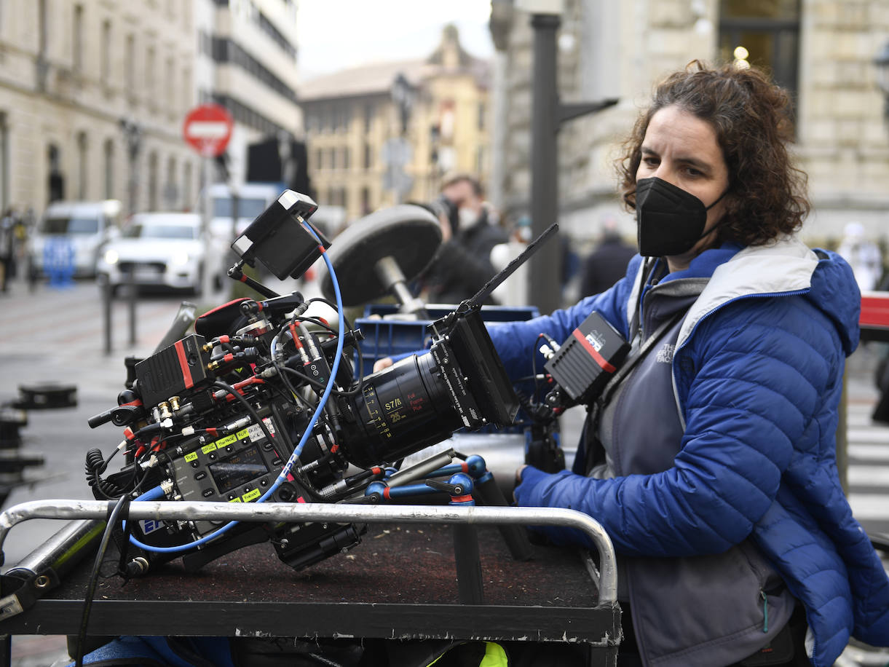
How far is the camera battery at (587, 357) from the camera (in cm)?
207.2
